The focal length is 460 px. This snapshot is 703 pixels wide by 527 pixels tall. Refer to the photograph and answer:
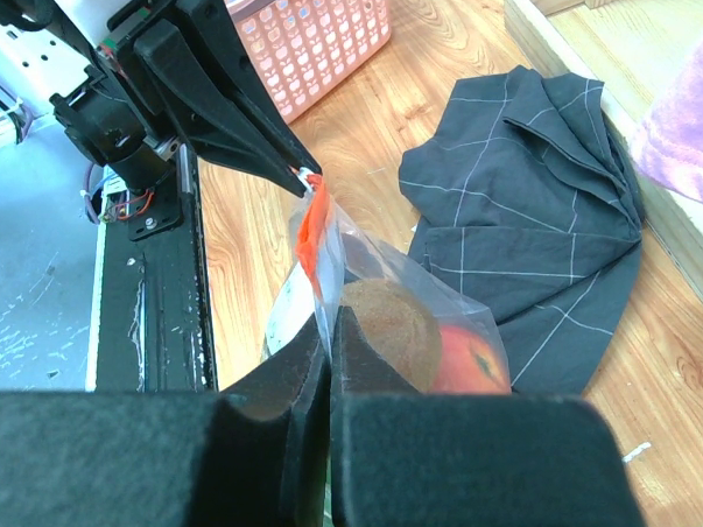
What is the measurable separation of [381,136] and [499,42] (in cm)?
20.0

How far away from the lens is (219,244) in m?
0.51

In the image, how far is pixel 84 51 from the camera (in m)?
0.27

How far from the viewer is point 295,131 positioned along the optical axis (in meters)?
0.58

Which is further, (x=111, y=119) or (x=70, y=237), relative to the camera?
(x=70, y=237)

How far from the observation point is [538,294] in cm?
36.7

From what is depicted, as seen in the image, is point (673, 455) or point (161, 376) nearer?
point (673, 455)

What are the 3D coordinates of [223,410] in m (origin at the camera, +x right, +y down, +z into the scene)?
(-0.010, 0.012, 0.036)

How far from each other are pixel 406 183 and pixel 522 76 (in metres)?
0.18

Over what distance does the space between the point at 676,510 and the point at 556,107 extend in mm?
333

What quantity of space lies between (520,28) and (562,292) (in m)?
0.34

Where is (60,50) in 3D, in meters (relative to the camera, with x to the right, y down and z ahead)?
(-0.286, -0.209, 0.440)

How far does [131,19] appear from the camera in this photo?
0.22 metres

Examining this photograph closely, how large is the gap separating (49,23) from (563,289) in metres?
0.40

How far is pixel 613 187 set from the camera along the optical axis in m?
0.38

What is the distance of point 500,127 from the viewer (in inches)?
17.68

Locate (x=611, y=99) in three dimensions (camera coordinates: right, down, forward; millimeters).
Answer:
(228, -144, 391)

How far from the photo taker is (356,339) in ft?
0.37

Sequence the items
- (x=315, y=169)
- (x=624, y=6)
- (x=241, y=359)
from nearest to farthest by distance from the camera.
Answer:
(x=315, y=169) < (x=241, y=359) < (x=624, y=6)

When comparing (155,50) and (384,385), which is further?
(155,50)

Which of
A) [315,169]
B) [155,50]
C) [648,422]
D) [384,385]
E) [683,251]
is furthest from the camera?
[683,251]

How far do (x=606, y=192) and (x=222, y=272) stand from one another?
0.38 meters

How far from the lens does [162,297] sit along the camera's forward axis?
0.49 m
